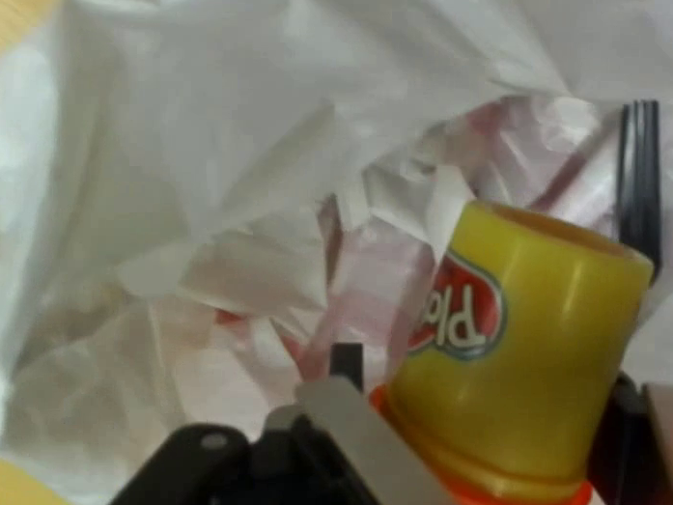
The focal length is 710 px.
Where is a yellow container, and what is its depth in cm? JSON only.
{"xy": [533, 341], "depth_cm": 12.9}
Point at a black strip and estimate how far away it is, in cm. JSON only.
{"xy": [639, 186], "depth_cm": 23.8}
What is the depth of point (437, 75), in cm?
16.7
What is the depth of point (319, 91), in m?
0.162
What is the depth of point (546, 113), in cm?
23.6
